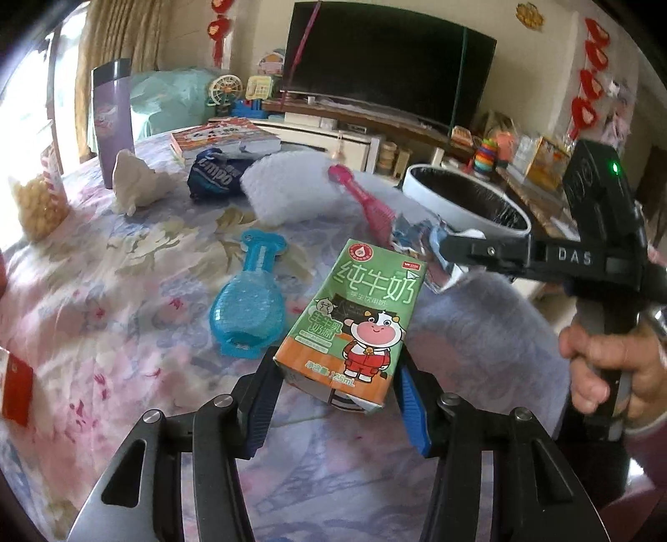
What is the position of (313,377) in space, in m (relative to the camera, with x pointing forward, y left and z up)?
(0.098, 0.010, -0.034)

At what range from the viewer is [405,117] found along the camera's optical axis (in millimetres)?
1218

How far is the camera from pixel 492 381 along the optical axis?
15.3 centimetres

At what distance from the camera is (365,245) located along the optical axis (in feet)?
0.464

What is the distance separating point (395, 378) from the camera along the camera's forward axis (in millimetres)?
106

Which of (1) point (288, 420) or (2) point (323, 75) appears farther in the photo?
(2) point (323, 75)

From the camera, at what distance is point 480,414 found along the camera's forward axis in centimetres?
7.2

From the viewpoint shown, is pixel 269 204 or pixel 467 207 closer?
pixel 269 204

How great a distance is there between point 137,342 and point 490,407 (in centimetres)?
23.1

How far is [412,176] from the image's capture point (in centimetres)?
31.0

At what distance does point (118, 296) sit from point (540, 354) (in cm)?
34.9

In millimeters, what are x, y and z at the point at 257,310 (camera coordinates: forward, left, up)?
(141, 45, -12)

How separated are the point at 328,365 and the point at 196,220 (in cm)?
20.2

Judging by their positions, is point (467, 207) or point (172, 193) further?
point (467, 207)

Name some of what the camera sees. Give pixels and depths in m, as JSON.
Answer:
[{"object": "milk carton", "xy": [354, 321], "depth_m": 0.114}, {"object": "trash bin", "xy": [467, 196], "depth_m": 0.384}]

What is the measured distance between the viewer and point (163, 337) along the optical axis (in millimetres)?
135

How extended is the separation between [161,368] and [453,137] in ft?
5.060

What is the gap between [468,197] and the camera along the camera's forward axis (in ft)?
1.262
